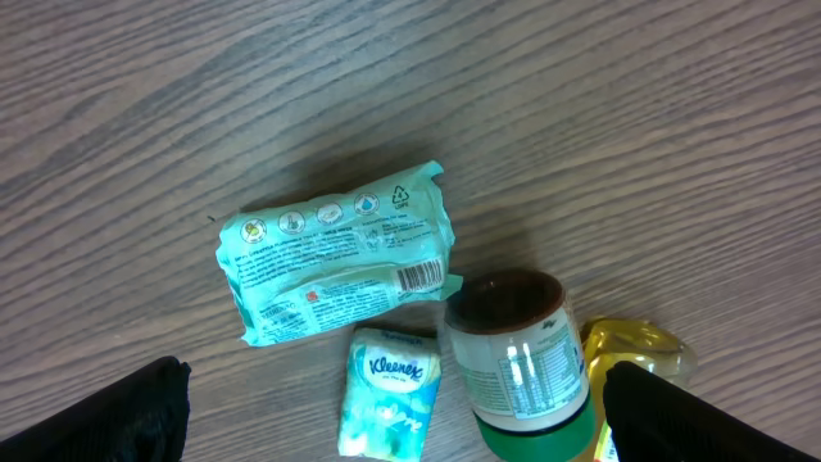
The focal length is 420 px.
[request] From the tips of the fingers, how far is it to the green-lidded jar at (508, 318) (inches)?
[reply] About 4.6 inches
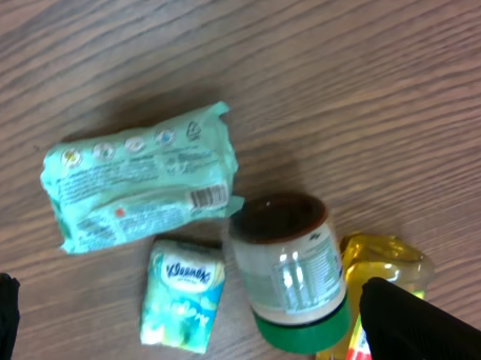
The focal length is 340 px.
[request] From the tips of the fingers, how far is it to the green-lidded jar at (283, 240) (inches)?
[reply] About 4.3 inches
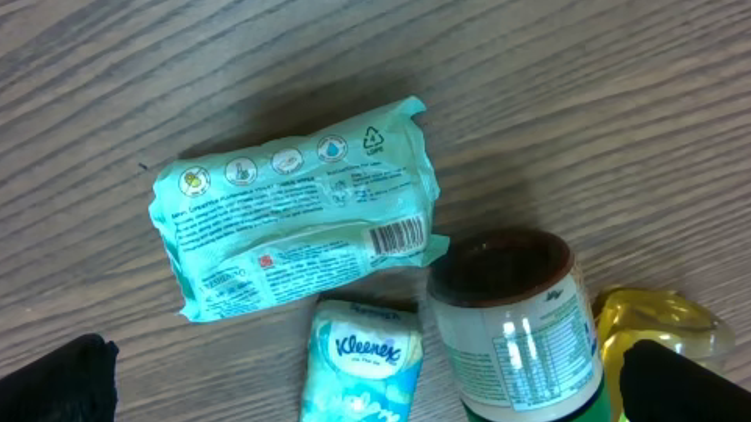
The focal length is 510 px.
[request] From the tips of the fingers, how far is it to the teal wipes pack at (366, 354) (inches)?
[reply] About 5.7 inches
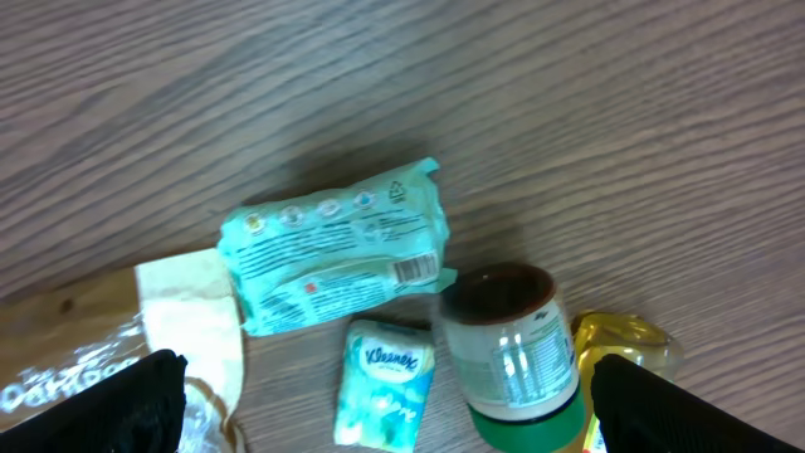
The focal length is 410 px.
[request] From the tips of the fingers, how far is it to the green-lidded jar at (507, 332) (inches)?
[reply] About 4.5 inches
